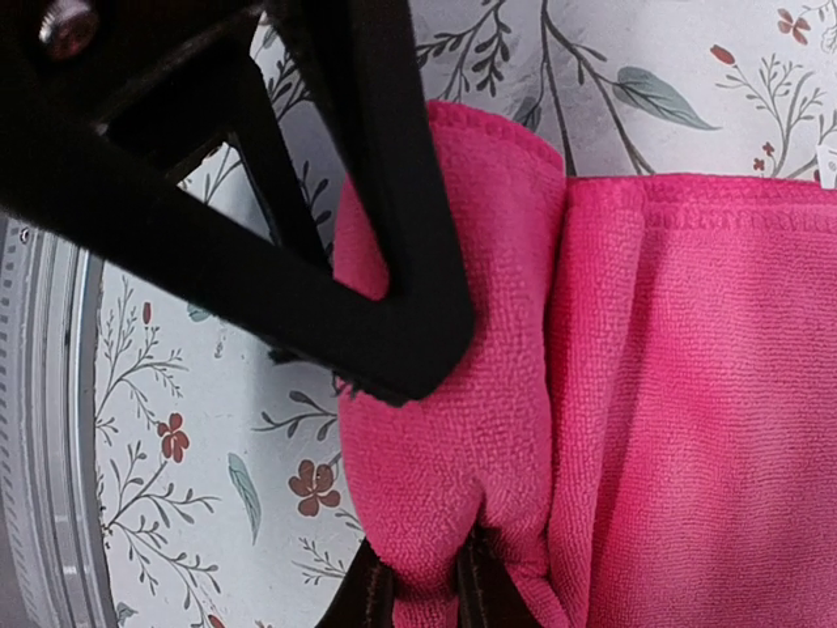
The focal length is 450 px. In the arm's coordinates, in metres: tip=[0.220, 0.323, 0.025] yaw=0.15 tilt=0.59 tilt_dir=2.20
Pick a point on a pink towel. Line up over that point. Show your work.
Pink towel: pixel (632, 424)
Where the gripper would land: (426, 538)
Offset right in the image: about 0.047 m
Offset up in the image: about 0.024 m
Image right, in the arm's axes = (cos(yaw), sin(yaw)) = (cos(0.15), sin(0.15)) = (0.989, 0.149)
Image up, in the arm's axes = (-sin(yaw), cos(yaw)) = (-0.149, 0.989)
Move = offset right * image right + offset up * image up = 0.047 * (0.989, 0.149) + 0.024 * (-0.149, 0.989) = (0.043, 0.031) m
Target = tip + move = (0.220, 0.323) + (0.043, 0.031) = (0.263, 0.354) m
Distance to move = sqrt(0.043^2 + 0.031^2) = 0.053 m
Lined up before moving (within 0.02 m)? 0.053 >= 0.02, so no
